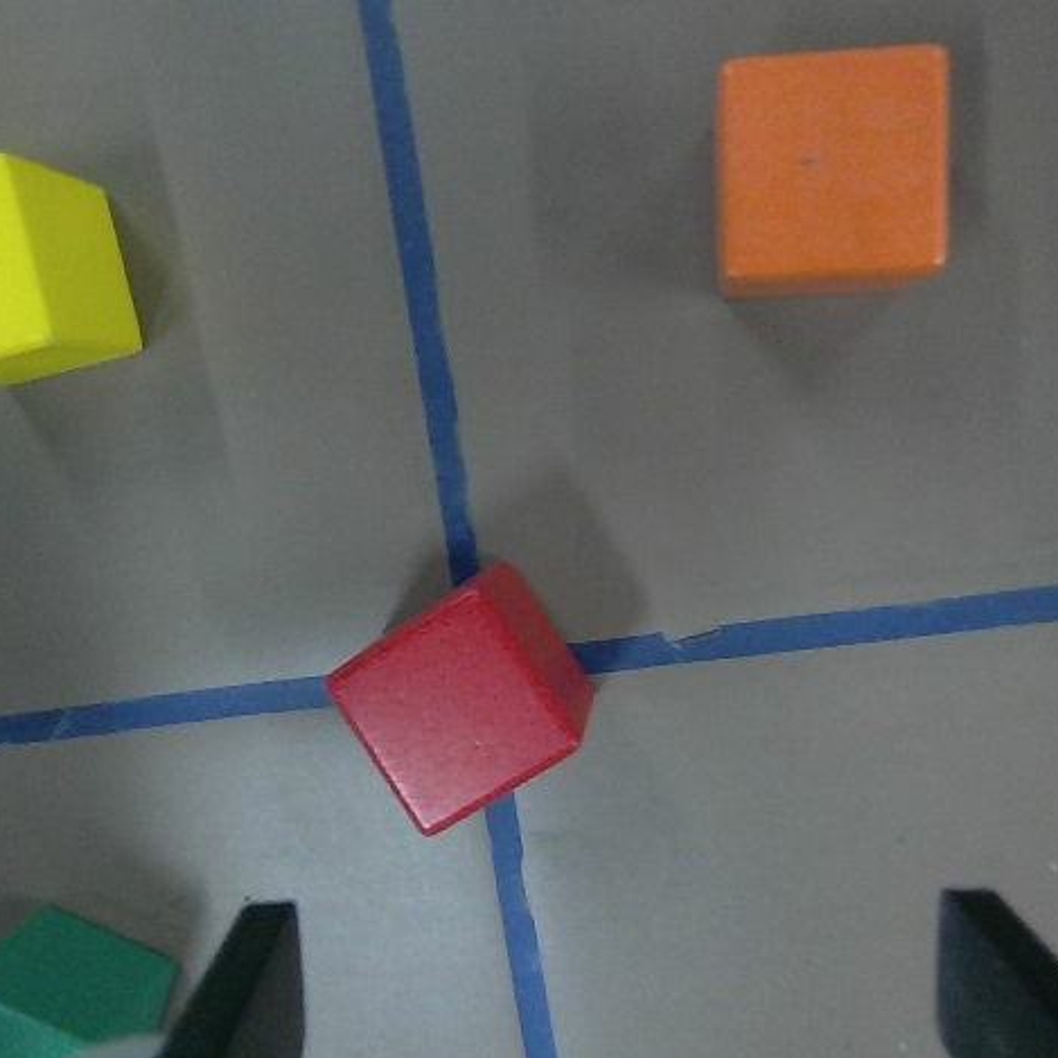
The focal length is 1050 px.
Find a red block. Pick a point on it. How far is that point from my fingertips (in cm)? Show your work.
Where the fingertips would meet: at (611, 919), depth ≈ 16.0 cm
Red block: at (468, 700), depth ≈ 26.2 cm
Forward = object depth - fingertip depth = 26.2 - 16.0 = 10.2 cm
Right of the fingertips ≈ -2.8 cm
Down from the fingertips ≈ -1.8 cm
Total distance = sqrt(forward^2 + right^2 + down^2) = sqrt(10.2^2 + (-2.8)^2 + (-1.8)^2) = 10.7 cm
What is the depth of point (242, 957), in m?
0.128
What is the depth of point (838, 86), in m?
0.232
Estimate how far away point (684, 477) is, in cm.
29.6
